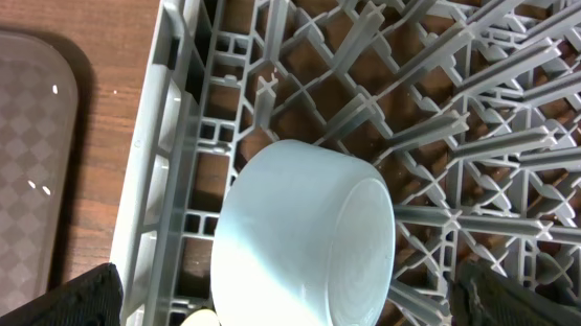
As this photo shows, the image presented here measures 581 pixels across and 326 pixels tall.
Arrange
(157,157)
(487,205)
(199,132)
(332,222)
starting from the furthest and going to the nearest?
(487,205), (199,132), (157,157), (332,222)

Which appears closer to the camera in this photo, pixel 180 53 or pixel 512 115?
pixel 180 53

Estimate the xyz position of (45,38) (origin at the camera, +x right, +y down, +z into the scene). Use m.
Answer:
(-0.186, -0.095, 0.251)

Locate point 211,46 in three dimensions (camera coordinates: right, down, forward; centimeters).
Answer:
(-5.8, -8.5, 24.8)

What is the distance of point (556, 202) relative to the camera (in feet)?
0.865

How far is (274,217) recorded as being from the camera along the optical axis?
0.142 m

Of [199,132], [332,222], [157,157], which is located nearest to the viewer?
[332,222]

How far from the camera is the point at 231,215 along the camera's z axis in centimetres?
14.8

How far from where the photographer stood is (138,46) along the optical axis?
260 millimetres

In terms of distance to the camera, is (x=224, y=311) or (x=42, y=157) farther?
(x=42, y=157)

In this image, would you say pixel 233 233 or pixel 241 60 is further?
pixel 241 60

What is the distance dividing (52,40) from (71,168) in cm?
10.0

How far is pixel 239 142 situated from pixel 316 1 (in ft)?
0.436

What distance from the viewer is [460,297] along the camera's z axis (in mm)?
90

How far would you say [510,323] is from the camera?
7.1cm

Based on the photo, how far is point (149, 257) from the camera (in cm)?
17.4

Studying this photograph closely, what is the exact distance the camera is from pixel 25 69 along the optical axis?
0.803ft

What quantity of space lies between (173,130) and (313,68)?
12.9 cm

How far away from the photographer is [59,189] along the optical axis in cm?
23.7

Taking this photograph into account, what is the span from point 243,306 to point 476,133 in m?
0.230

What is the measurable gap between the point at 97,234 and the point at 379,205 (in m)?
0.199

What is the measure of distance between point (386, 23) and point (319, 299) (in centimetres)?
22.9

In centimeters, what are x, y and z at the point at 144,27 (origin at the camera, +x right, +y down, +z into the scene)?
(-11.4, -10.6, 26.2)
